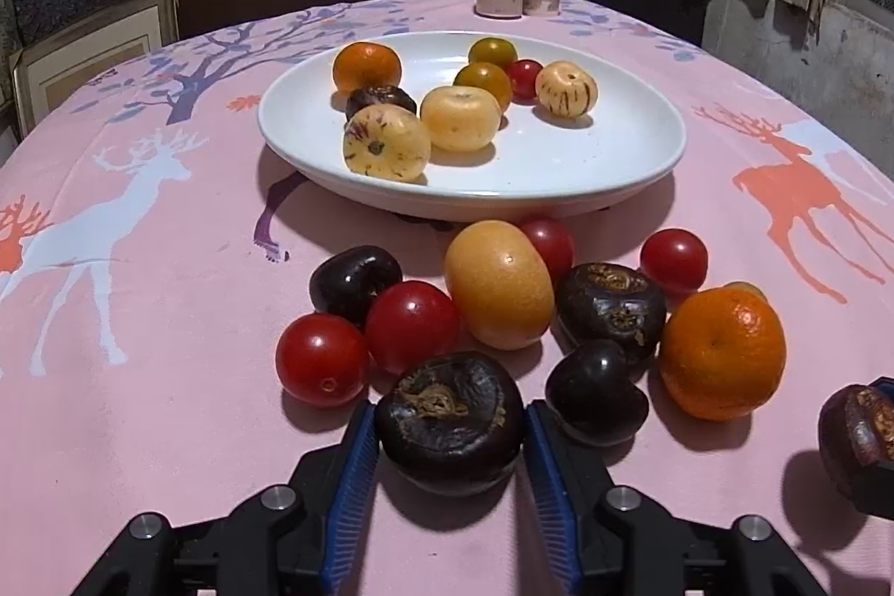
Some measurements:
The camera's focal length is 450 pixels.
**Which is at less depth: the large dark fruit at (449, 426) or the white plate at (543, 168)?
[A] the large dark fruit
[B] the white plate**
A

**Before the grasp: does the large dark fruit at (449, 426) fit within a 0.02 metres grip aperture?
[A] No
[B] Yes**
A

